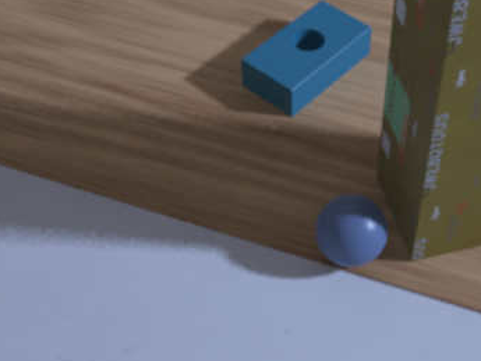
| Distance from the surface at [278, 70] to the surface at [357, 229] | 14.2 cm |
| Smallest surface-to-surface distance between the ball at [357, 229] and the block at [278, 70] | 9.0 cm |
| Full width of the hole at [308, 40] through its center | 2.2 cm |
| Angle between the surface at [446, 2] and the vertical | 1 degree |
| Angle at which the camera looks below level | 51 degrees |
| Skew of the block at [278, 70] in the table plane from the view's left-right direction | 46 degrees |
